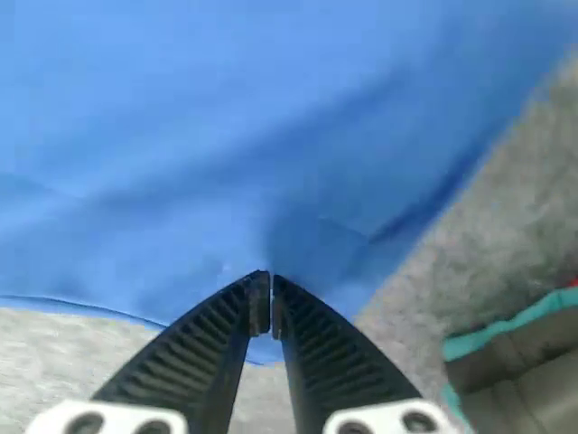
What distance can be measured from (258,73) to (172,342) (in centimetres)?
8.6

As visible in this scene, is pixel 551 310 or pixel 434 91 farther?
pixel 551 310

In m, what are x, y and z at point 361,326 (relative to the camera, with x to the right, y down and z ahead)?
(0.028, 0.048, 0.179)

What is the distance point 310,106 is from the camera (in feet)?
0.448

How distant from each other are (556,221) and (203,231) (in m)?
0.131

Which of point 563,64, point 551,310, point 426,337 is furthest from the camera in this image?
point 426,337

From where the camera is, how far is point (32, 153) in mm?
143

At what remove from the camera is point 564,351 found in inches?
5.03

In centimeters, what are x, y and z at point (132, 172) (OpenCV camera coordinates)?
(-5.7, -1.6, 14.1)

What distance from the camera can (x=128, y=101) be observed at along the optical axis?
0.139 metres

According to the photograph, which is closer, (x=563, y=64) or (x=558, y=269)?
(x=563, y=64)

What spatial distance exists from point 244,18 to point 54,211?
0.311 ft

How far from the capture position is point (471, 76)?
13.1cm

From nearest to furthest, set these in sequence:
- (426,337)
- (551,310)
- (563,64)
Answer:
1. (563,64)
2. (551,310)
3. (426,337)

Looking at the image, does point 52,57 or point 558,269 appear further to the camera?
point 558,269

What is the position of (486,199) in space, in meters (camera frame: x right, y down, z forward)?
(0.069, -0.007, 0.149)

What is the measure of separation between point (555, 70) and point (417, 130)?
0.149ft

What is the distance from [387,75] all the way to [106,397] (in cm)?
11.7

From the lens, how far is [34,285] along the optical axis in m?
0.156

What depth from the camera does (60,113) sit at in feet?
0.462

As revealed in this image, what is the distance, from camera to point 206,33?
0.128 metres

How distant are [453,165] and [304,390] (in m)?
0.095

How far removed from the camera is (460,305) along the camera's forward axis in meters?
0.171
